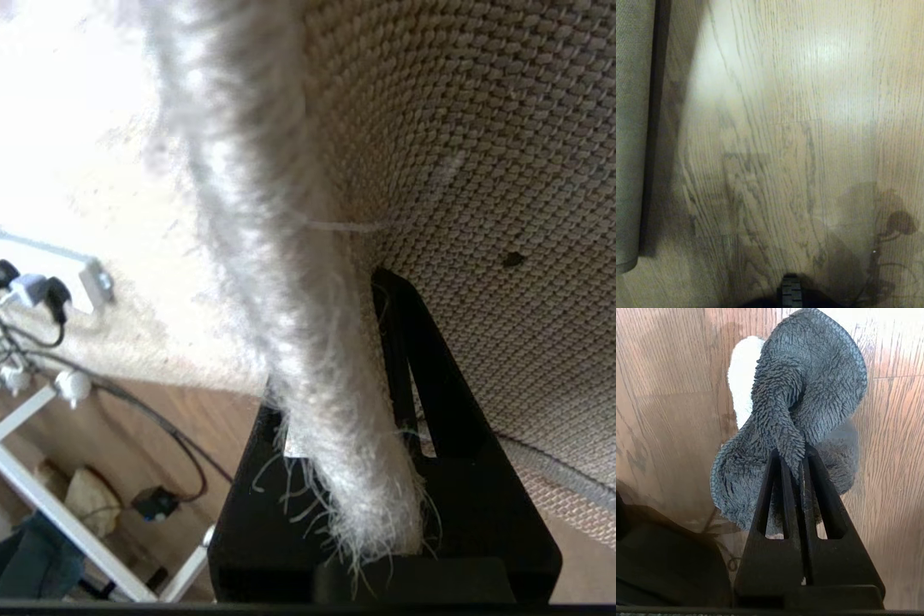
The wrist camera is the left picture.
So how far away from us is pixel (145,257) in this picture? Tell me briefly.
53 centimeters or so.
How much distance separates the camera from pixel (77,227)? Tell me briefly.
Roughly 56 centimeters.
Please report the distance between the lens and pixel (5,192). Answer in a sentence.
It's roughly 60 centimeters from the lens.
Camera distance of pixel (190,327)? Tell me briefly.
57 centimeters from the camera.
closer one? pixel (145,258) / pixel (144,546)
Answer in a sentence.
Pixel (145,258) sits closer.
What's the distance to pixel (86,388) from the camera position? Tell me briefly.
83 centimeters.
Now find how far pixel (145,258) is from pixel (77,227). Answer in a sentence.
I get 9 centimeters.
